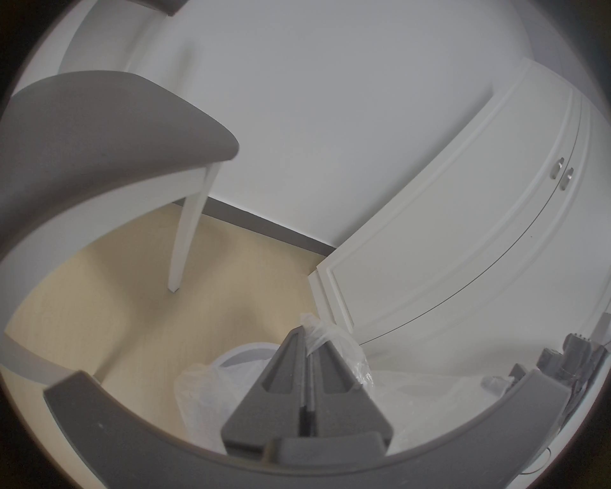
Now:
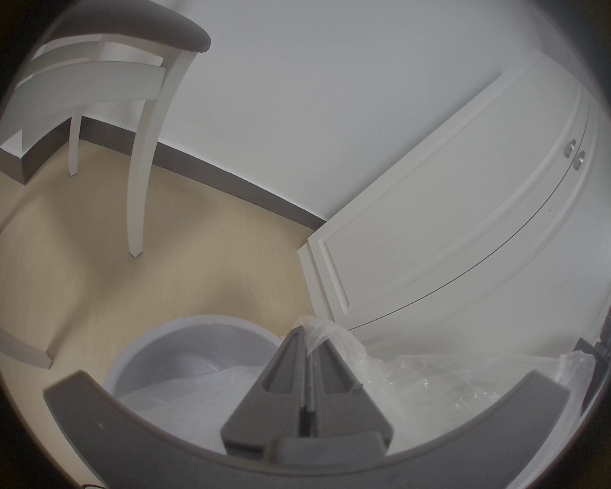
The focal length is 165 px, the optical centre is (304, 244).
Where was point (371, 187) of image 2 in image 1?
[372, 222]
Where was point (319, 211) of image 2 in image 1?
[328, 239]
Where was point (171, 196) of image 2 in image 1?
[199, 236]
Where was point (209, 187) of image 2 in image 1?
[230, 224]
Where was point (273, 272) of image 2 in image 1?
[289, 298]
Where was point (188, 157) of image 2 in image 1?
[211, 199]
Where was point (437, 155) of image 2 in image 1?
[428, 190]
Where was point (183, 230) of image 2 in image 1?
[213, 267]
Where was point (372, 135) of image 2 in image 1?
[371, 171]
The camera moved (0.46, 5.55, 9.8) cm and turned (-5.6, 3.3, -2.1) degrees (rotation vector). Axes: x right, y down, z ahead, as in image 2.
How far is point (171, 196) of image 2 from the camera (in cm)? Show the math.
Match in image 1: (199, 236)
Lens distortion: too large to triangulate
Depth by eye ≈ 43.6 cm
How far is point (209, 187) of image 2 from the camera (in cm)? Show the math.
Match in image 1: (230, 224)
Lens distortion: too large to triangulate
Depth by eye ≈ 58.7 cm
